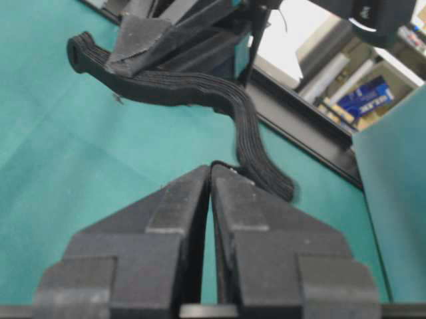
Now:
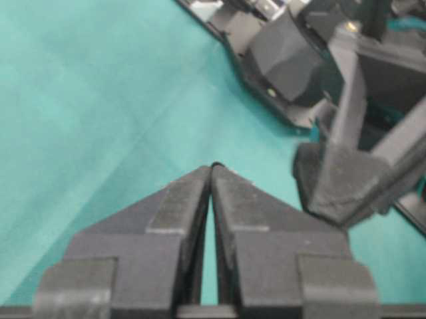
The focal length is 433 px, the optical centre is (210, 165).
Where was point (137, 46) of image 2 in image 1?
[30, 35]
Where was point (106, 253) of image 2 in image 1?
on the gripper
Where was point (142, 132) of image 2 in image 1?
[44, 112]
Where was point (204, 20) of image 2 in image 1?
[99, 7]
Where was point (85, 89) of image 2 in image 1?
out of view
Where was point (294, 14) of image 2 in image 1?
out of view
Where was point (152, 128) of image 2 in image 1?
[54, 108]
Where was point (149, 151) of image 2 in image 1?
[54, 128]
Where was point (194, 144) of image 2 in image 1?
[101, 119]
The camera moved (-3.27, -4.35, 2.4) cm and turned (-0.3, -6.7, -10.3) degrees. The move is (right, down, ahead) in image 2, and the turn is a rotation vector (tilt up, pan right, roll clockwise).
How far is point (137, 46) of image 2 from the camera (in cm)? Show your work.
Match in image 1: (30, 35)
Lens distortion: small
With the camera's turn undone = (30, 35) rotated by (0.3, 6.7, 10.3) degrees = (111, 13)
Shift in y = 13 − 46 = -33 px
Pixels from centre = 13 − 165 = -152 px
Depth = (focal length × move down − pixels from centre × move ahead) ÷ shift = (433 × (-4.35) − (-152) × 2.4) ÷ (-33) = (-1883.55 − (-364.8)) ÷ (-33) = -1518.75 ÷ (-33) = 46.0 cm
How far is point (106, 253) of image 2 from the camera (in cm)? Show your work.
Match in image 1: it moves with the camera, so can't triangulate
Depth by eye ≈ 8.0 cm
